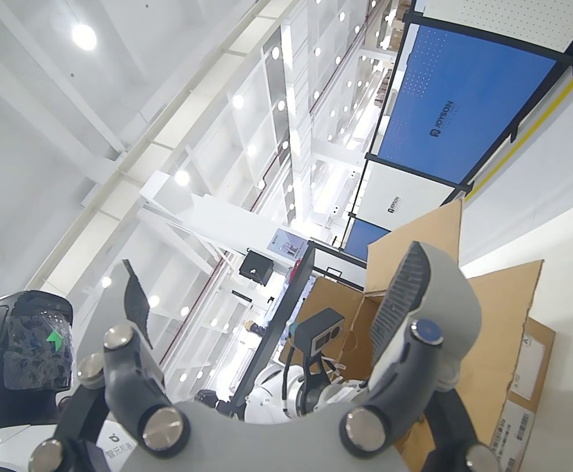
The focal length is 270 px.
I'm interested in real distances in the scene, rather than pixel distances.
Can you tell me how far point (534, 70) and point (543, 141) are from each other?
522 mm

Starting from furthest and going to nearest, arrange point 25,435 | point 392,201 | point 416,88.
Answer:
point 392,201 → point 416,88 → point 25,435

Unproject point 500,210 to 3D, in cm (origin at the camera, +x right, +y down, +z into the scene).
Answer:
(146.2, -16.0, 185.1)

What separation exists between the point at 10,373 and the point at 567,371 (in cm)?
82.0

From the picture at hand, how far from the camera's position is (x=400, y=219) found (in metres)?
3.61

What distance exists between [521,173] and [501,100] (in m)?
0.62

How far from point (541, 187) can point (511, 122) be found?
0.89 m

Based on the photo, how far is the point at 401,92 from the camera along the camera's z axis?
91.04 inches

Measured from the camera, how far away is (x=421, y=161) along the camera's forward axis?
2756mm

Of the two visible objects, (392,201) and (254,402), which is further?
(392,201)

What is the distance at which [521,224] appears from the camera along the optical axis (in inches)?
60.01

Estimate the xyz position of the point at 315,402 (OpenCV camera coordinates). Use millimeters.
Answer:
(35, 213, 344)

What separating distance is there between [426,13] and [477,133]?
1032 millimetres

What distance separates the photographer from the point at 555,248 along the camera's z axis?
0.42 metres

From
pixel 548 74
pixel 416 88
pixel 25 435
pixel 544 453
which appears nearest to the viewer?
pixel 544 453

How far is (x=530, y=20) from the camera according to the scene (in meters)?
1.52

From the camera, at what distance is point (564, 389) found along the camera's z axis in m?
0.30

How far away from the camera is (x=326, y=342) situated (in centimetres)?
35.8

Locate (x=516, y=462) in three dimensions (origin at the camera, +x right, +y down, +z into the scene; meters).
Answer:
(0.277, 0.273, 0.310)

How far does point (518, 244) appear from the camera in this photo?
1.719 ft

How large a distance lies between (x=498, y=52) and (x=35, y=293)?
264.8 centimetres

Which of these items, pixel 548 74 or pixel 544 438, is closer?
pixel 544 438

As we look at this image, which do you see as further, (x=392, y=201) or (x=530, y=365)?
(x=392, y=201)
